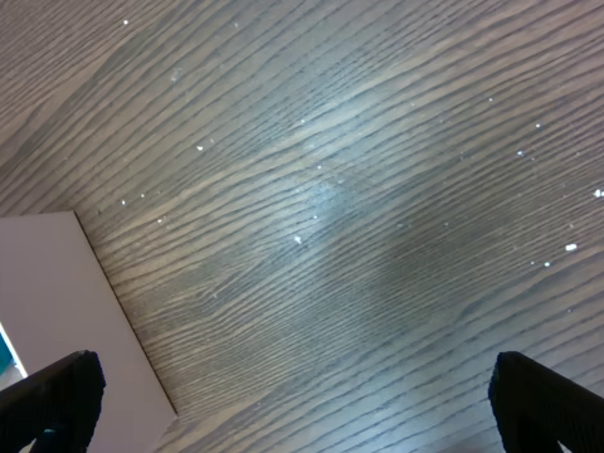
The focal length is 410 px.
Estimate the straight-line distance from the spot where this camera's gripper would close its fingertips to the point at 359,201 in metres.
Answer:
0.203

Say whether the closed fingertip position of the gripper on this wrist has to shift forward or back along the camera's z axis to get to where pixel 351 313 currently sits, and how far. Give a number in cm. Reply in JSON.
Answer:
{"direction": "forward", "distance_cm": 20.1}

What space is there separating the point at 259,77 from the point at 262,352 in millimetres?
203

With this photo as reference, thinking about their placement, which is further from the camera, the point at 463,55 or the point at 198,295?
the point at 198,295

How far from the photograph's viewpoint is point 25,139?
0.323 m

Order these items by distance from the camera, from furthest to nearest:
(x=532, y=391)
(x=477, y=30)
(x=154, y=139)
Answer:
(x=154, y=139) → (x=477, y=30) → (x=532, y=391)

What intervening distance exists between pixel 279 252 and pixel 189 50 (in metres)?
0.161

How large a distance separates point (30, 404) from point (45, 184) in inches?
12.11

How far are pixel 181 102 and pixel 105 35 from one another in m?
0.081

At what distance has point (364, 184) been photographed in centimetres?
28.5

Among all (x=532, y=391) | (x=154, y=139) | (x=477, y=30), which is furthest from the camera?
(x=154, y=139)

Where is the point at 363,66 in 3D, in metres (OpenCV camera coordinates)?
(0.041, -0.109, 0.277)

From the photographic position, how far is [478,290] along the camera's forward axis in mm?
280

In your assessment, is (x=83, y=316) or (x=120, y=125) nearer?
(x=83, y=316)

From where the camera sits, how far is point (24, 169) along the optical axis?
0.326 metres

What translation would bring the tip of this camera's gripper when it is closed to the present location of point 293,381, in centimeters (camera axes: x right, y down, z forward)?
(-0.3, 8.3, 21.3)

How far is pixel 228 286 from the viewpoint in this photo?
1.012 ft

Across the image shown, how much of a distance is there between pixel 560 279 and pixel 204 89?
27.7 cm

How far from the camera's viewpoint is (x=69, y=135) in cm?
31.7

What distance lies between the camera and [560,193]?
0.265 meters

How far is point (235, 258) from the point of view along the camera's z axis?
1.001 feet

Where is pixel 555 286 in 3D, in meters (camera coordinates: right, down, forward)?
(0.167, 0.039, 0.272)

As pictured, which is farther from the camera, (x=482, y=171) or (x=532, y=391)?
(x=482, y=171)

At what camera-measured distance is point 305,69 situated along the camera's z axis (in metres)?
0.283

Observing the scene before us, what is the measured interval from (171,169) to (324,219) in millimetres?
121

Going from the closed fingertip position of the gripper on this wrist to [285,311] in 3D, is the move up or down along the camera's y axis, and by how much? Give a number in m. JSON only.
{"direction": "down", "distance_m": 0.029}

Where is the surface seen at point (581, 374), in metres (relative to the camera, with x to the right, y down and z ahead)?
(0.186, 0.098, 0.275)
